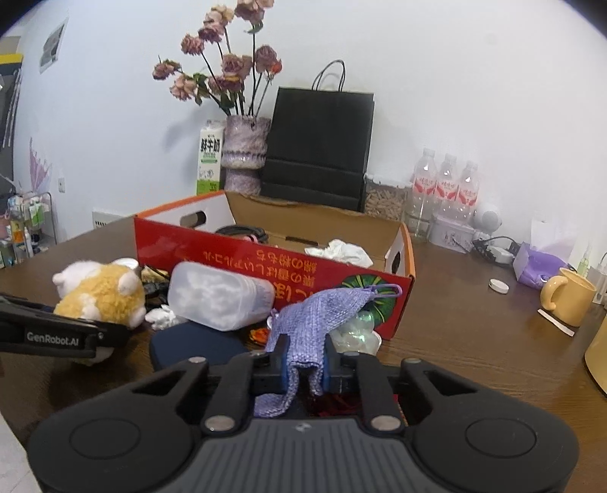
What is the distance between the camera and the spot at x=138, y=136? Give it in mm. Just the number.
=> 881
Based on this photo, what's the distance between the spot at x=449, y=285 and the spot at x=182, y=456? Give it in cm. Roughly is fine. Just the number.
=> 45
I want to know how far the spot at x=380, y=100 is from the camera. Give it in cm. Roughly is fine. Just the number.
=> 64
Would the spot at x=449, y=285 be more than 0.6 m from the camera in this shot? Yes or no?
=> no
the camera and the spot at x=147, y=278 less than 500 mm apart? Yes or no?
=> yes
